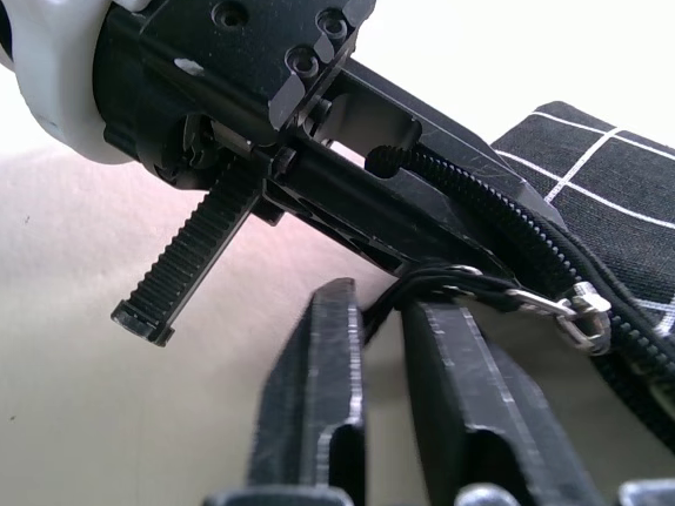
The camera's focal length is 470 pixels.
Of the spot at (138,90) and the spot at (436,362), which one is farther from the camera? The spot at (138,90) is the farther one.
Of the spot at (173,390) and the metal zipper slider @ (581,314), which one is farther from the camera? The spot at (173,390) is the farther one.
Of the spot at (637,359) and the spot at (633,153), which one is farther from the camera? The spot at (633,153) is the farther one.
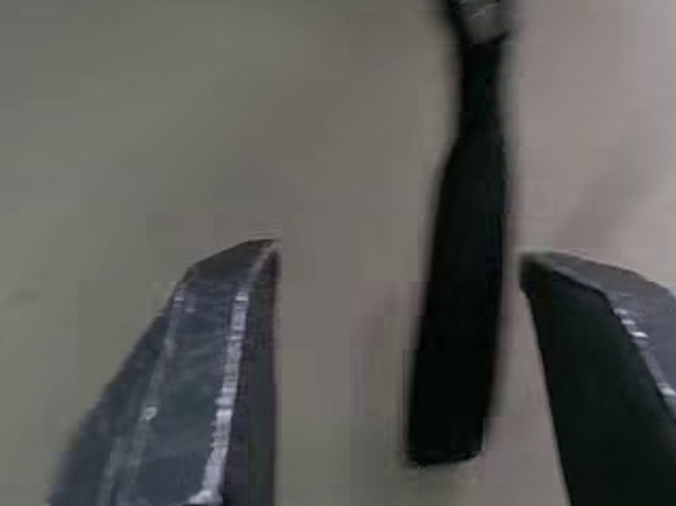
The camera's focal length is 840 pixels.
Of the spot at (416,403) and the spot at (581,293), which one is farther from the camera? The spot at (416,403) is the farther one.
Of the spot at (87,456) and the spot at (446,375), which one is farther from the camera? The spot at (446,375) is the farther one.
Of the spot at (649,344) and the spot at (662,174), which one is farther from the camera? The spot at (662,174) is the farther one.
